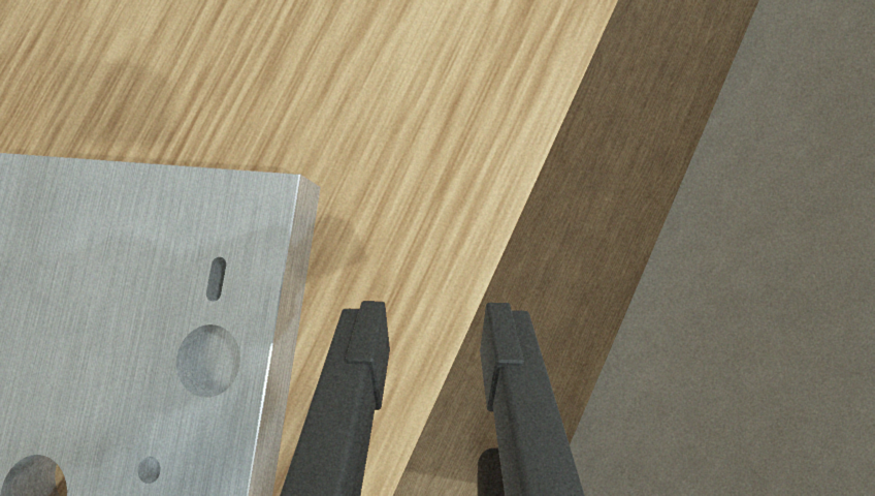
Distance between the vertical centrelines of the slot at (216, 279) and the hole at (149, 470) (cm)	9.4
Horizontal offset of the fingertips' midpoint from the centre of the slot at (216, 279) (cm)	11.8
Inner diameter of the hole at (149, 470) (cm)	1.2
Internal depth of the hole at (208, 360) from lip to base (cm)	0.9
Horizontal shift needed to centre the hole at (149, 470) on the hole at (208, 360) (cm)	5.7
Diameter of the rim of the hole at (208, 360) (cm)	3.4
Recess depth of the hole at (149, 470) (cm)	0.7
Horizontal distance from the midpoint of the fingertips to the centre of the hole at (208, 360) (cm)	12.0
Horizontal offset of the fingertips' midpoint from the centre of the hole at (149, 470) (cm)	16.1
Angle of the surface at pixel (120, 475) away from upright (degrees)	90
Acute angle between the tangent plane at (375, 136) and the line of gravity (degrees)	90
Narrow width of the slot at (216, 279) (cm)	0.8
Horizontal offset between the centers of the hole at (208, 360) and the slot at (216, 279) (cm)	3.9
